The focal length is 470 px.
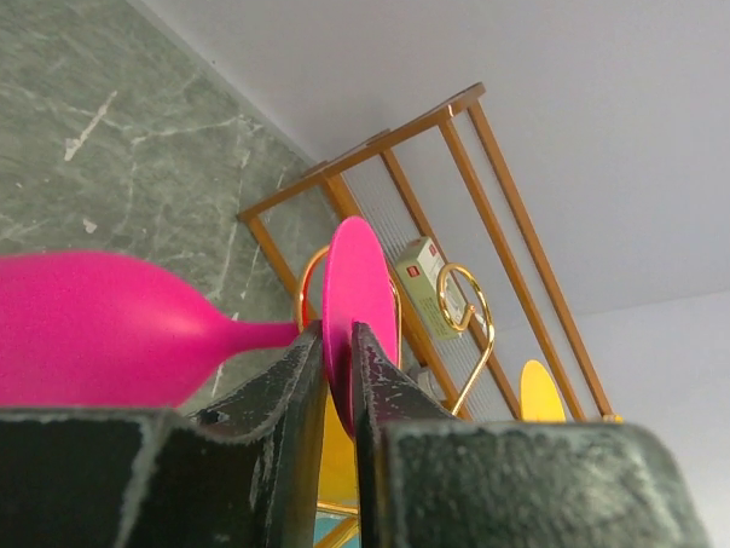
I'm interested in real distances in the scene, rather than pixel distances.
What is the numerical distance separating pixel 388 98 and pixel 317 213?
0.19 m

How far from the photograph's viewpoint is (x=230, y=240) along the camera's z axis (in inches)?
22.16

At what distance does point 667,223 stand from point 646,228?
0.03m

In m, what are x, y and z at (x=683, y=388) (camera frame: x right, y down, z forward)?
(0.544, 0.196, 0.804)

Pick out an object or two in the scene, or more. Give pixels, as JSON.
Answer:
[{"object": "bowl", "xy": [85, 333]}]

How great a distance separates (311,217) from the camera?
0.69 meters

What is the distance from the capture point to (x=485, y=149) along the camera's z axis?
48.7 centimetres

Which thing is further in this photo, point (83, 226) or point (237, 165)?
point (237, 165)

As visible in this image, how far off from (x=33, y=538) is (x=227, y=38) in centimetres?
64.8

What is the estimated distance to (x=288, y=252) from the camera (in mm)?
631

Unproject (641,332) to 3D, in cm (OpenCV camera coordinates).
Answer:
(52.3, 11.0, 89.3)

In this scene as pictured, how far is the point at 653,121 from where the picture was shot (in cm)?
60.0

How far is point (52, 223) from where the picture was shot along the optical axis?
411 millimetres

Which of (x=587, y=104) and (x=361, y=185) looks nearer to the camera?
(x=361, y=185)

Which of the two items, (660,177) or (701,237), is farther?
(701,237)

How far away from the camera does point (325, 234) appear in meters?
0.70

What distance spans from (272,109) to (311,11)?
0.16m

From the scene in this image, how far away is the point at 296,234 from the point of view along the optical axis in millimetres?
653
